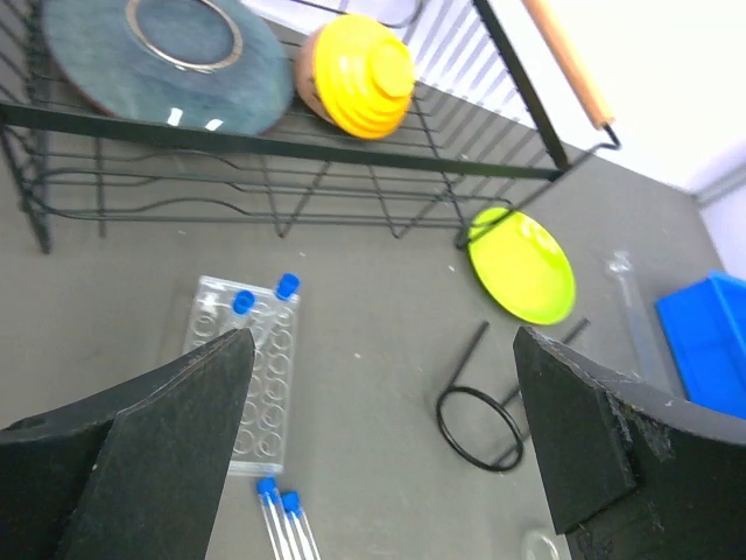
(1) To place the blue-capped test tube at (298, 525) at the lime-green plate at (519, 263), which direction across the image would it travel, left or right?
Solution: right
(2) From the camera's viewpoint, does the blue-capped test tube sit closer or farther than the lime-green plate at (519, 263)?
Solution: closer
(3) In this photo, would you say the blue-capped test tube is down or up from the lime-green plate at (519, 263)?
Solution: down
